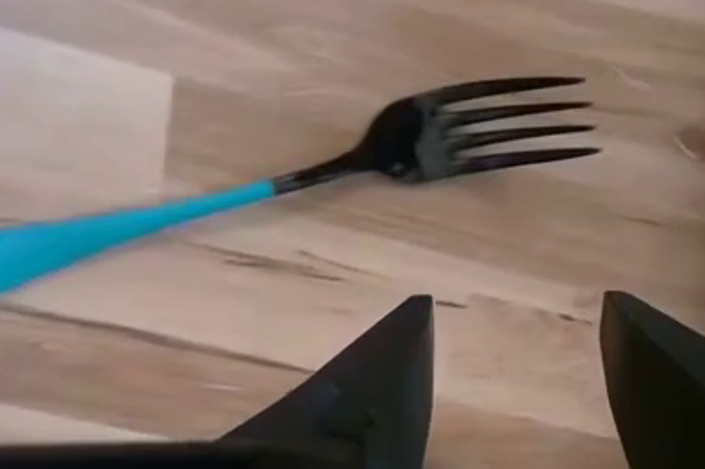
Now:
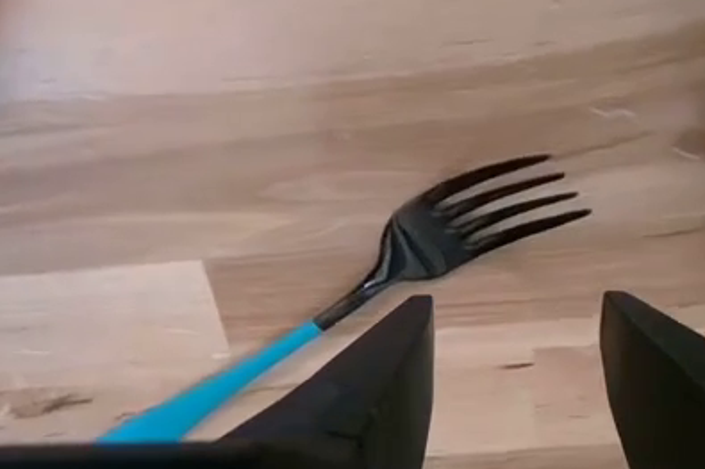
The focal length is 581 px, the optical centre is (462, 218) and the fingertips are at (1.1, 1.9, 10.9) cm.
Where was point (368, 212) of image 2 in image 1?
[368, 90]
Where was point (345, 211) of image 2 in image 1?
[345, 80]
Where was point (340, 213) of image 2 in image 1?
[339, 80]
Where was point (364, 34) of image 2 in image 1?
out of view
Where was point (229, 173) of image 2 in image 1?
out of view
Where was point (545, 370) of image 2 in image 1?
[478, 318]
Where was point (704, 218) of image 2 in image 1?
[677, 216]
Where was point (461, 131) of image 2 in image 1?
[491, 42]
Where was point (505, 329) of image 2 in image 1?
[458, 262]
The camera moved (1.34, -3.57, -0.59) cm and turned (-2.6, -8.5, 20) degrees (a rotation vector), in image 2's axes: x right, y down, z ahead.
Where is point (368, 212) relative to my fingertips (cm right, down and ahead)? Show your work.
In image 1: (368, 90)
Lens distortion: small
Corrected for the turn = (368, 90) rotated by (2.6, 8.5, -20) degrees = (411, 90)
Parallax in y = 90 - 212 = -122 px
Pixels from centre = 90 - 218 = -128 px
Depth = (focal length * move down - pixels from centre * move ahead) / parallax = (581 * (-3.57) - (-128) * (-0.59)) / (-122) = (-2074.17 - 75.52) / (-122) = -2149.69 / (-122) = 17.6 cm
Right of the camera = (x - centre x) * depth / focal length = (368 - 462) * 17.6 / 581 = -2.8 cm
Down from the camera = (y - centre y) * depth / focal length = (212 - 218) * 17.6 / 581 = -0.2 cm
From the fingertips = (right, down, depth) - fingertips = (-2.8, -0.2, 17.6) - (1.1, 1.9, 10.9) = (-3.9, -2.1, 6.7) cm
Between the fingers? no
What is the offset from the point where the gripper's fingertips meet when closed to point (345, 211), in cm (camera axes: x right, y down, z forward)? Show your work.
In image 1: (345, 80)
Lens distortion: small
Corrected for the turn = (345, 80) rotated by (2.6, 8.5, -20) degrees = (387, 89)
Parallax in y = 89 - 211 = -122 px
Pixels from centre = 89 - 218 = -129 px
Depth = (focal length * move down - pixels from centre * move ahead) / parallax = (581 * (-3.57) - (-129) * (-0.59)) / (-122) = (-2074.17 - 76.11) / (-122) = -2150.28 / (-122) = 17.6 cm
Right of the camera = (x - centre x) * depth / focal length = (345 - 462) * 17.6 / 581 = -3.5 cm
Down from the camera = (y - centre y) * depth / focal length = (211 - 218) * 17.6 / 581 = -0.2 cm
From the fingertips = (right, down, depth) - fingertips = (-3.5, -0.2, 17.6) - (1.1, 1.9, 10.9) = (-4.6, -2.1, 6.7) cm
Between the fingers? no
